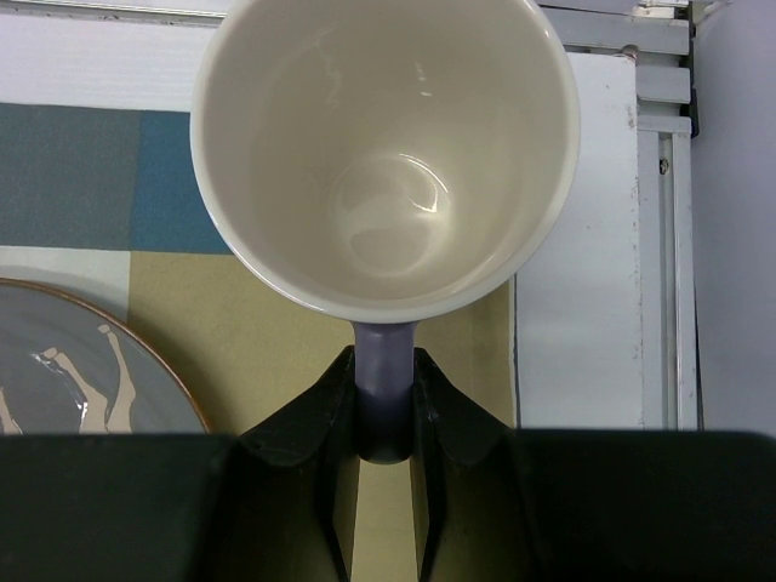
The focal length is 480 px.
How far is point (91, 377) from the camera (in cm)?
20.6
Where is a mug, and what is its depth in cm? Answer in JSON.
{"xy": [386, 144], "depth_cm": 14.6}
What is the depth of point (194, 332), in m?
0.215
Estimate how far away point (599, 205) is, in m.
0.242
